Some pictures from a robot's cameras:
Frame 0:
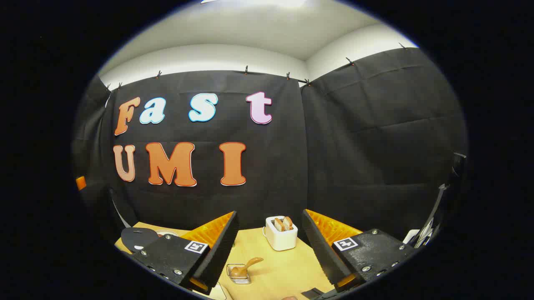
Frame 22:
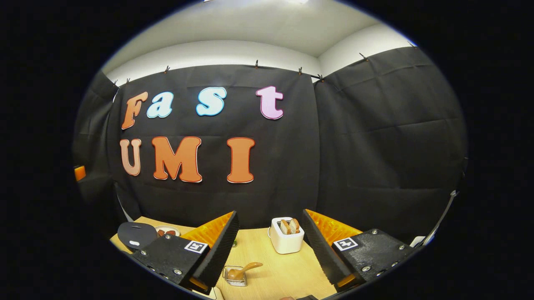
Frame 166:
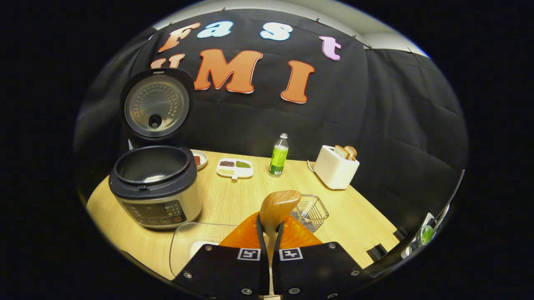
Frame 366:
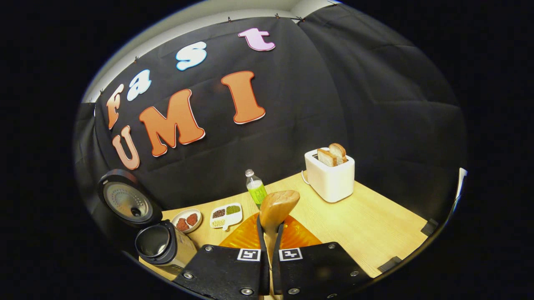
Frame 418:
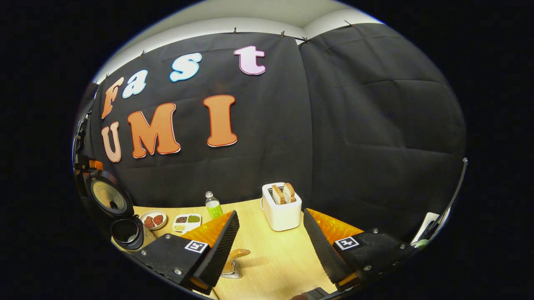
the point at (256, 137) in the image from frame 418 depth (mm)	731
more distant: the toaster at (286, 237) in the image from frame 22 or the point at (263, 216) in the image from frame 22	point at (263, 216) in the image from frame 22
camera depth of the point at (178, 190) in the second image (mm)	682
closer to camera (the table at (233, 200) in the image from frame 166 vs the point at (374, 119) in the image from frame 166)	table at (233, 200) in the image from frame 166
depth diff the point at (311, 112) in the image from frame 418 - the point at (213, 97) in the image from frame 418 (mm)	190
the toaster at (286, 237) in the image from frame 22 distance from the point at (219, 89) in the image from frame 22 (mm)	1011
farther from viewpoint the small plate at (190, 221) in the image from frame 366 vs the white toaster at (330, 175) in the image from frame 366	small plate
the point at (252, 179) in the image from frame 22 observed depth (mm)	807
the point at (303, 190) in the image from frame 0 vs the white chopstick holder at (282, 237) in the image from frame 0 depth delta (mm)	475
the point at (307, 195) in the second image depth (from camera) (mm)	880
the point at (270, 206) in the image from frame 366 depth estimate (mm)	103
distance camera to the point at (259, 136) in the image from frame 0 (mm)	889
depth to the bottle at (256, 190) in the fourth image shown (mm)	454
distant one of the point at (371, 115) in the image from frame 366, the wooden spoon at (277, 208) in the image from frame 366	point at (371, 115) in the image from frame 366
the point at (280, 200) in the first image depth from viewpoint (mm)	902
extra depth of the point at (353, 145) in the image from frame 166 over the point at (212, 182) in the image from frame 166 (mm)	406
